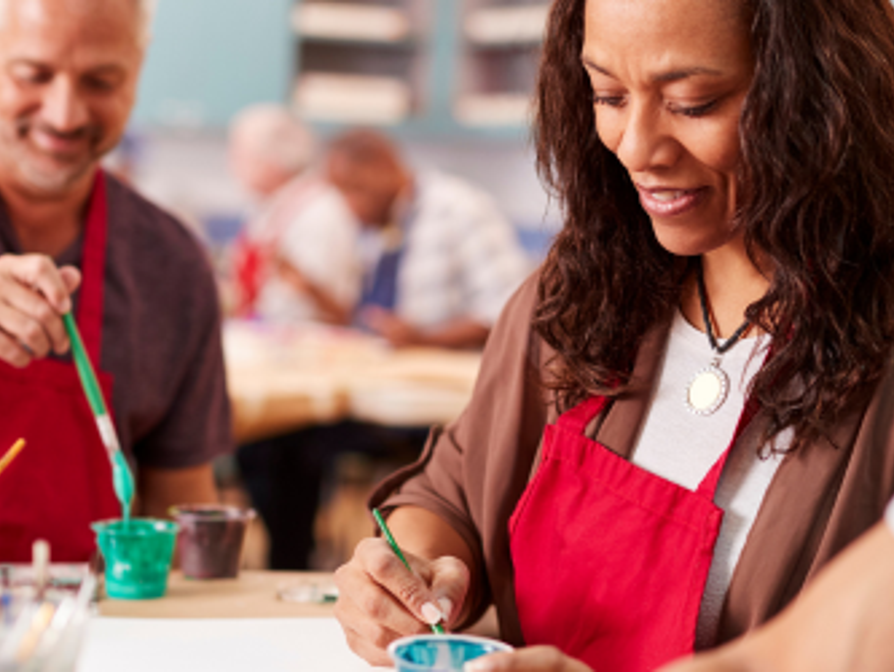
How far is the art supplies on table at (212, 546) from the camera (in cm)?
173.1
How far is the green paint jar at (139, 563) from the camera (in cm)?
162.2
